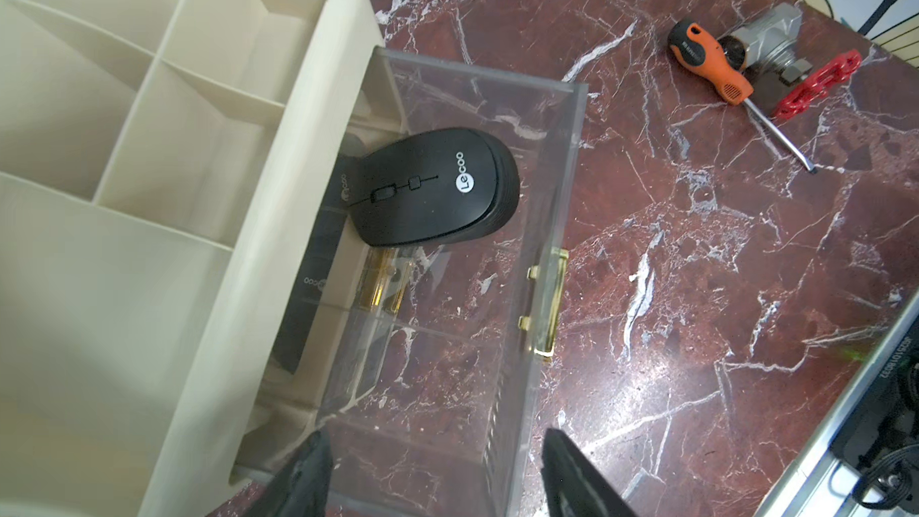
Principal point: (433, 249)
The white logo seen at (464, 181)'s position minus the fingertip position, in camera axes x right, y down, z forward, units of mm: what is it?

15, -85, 83

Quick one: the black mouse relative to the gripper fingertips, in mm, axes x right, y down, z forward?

-1, -83, 88

